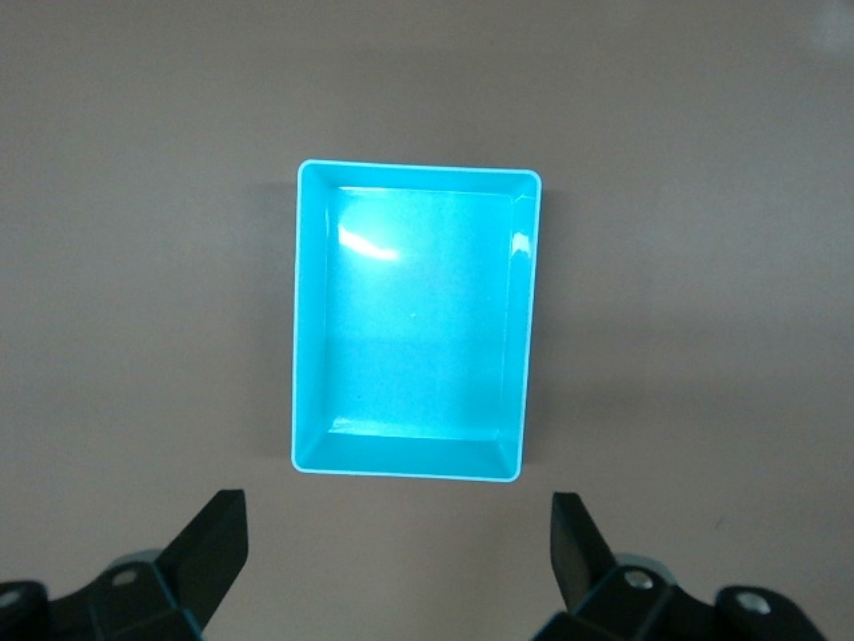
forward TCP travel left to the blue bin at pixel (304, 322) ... 39.0 cm
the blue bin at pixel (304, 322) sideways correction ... Left: 12.5 cm
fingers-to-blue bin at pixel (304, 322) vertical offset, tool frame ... Up: 3.2 cm
